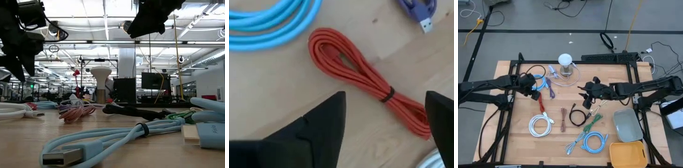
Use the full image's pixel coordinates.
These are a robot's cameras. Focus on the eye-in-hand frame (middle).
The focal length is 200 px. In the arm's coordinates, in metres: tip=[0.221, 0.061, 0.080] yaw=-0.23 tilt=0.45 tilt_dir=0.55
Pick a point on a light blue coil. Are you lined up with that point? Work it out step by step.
Light blue coil: at (248, 18)
Where the gripper would land: (350, 80)
Gap right in the image ≈ -0.082 m
Gap up in the image ≈ 0.054 m
Image right, in the arm's axes = (cos(yaw), sin(yaw)) = (cos(-0.23), sin(-0.23)) = (0.974, -0.228)
Image up, in the arm's axes = (-sin(yaw), cos(yaw)) = (0.228, 0.974)
Move = gap right * image right + gap up * image up = -0.082 * (0.974, -0.228) + 0.054 * (0.228, 0.974) = (-0.068, 0.071) m
Target = tip + move = (0.221, 0.061) + (-0.068, 0.071) = (0.153, 0.132) m
Length of the move = sqrt((-0.068)^2 + 0.071^2) = 0.098 m
Lined up (within 0.02 m)? 0.098 >= 0.02, so no
